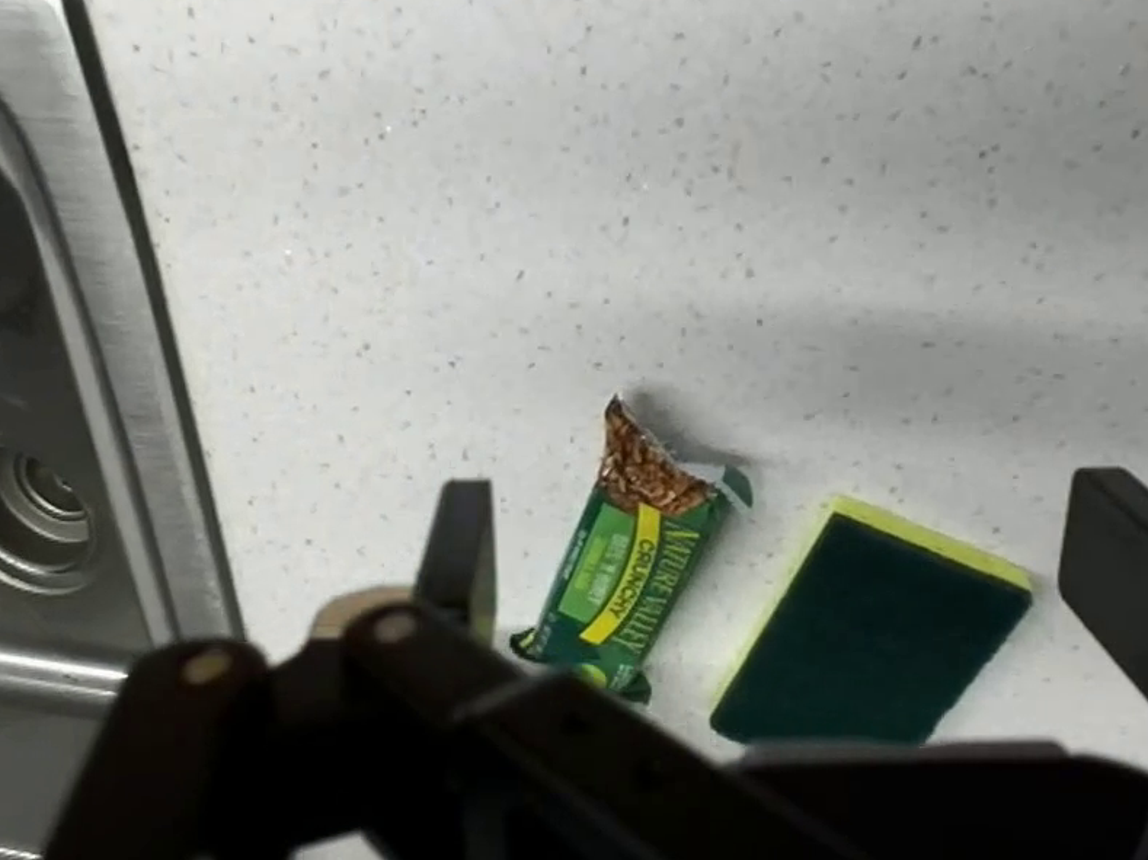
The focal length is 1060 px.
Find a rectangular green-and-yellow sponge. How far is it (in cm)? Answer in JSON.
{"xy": [897, 614], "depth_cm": 36.1}
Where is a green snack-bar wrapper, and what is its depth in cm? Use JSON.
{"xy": [658, 505], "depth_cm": 34.9}
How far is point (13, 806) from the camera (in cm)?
61.0
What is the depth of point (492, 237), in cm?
33.9
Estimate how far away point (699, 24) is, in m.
0.294
